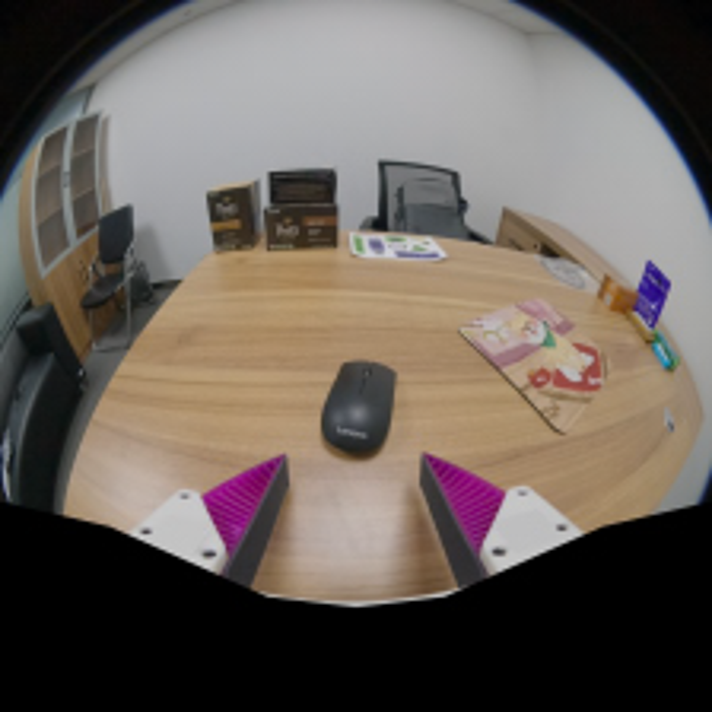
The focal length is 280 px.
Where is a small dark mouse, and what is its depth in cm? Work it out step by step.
Location: (360, 405)
Endpoints: (324, 400), (390, 411)
Size in the image = √((390 - 324)² + (411 - 400)²) = 67 px
Physical size ≈ 5.7 cm
Distance = focal length × physical size / size in the image = 280 × 5.7 / 67 = 23.8 cm
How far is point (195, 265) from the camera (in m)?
1.757
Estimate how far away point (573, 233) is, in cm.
114.3
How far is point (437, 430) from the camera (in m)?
0.250
